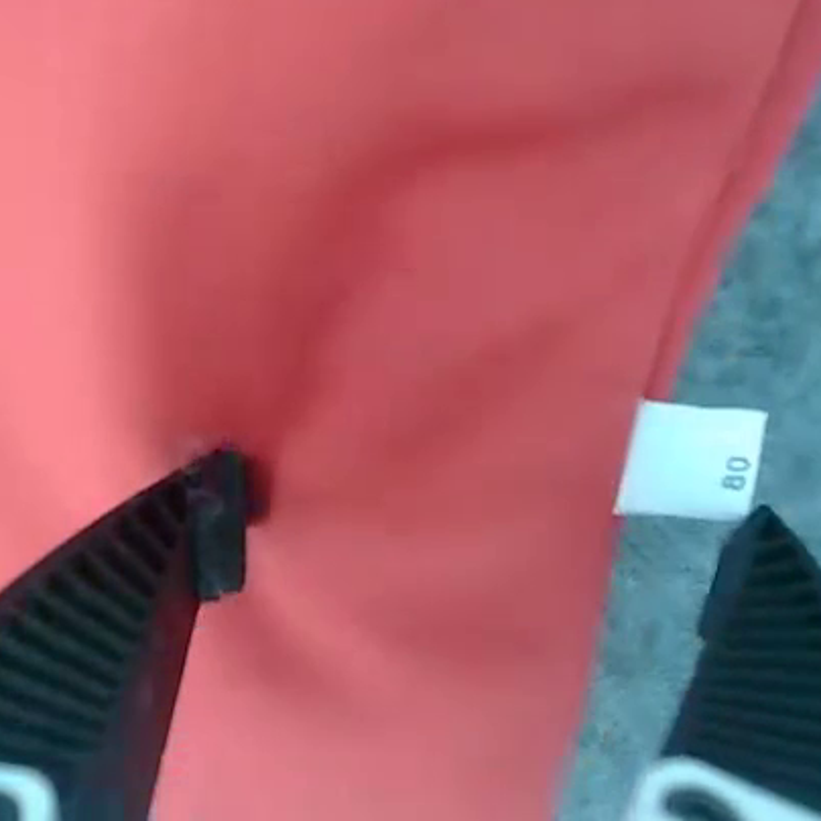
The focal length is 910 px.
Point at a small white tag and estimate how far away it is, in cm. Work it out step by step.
Position in the image: (689, 460)
Edge pixels: (627, 457), (758, 468)
Apparent size = √((758 − 627)² + (468 − 457)²) = 131 px
True size ≈ 2.0 cm
Distance from the camera = focal length × true size ÷ apparent size = 910 × 2.0 ÷ 131 = 13.9 cm
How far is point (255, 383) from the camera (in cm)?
12.9
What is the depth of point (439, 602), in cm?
13.8
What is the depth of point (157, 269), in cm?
12.5
